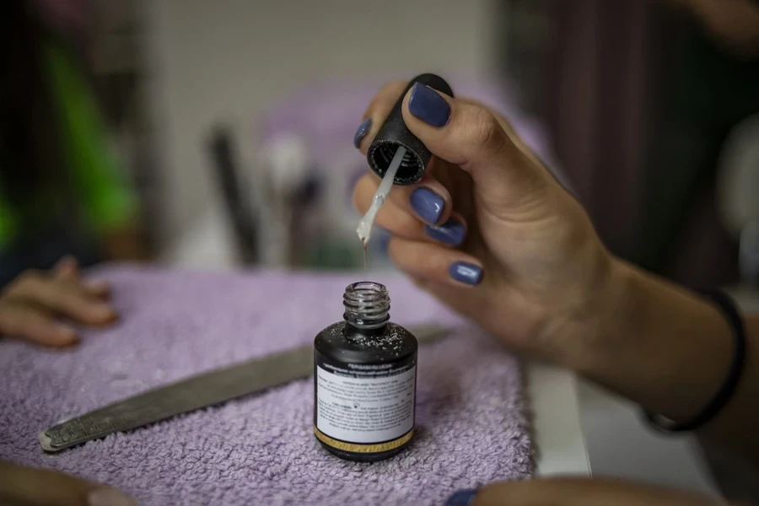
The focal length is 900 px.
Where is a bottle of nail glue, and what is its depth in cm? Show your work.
Location: (364, 379)
Endpoints: (363, 460), (366, 282)
Size in the image = sqrt((366 - 363)^2 + (460 - 282)^2) = 178 px
True size: about 5.5 cm
Depth = focal length * true size / size in the image = 900 * 5.5 / 178 = 27.8 cm
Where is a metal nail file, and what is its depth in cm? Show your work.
Location: (197, 393)
Endpoints: (39, 437), (444, 329)
Size in the image = sqrt((444 - 39)^2 + (437 - 329)^2) = 419 px
True size: about 14.4 cm
Depth = focal length * true size / size in the image = 900 * 14.4 / 419 = 30.9 cm
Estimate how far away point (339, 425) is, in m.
0.28
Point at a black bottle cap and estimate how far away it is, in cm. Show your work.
Location: (403, 138)
Endpoints: (393, 181), (428, 74)
Size in the image = sqrt((428 - 393)^2 + (181 - 74)^2) = 113 px
True size: about 3.8 cm
Depth = focal length * true size / size in the image = 900 * 3.8 / 113 = 30.3 cm
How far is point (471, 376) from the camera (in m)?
0.33
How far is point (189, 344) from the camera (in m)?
0.36
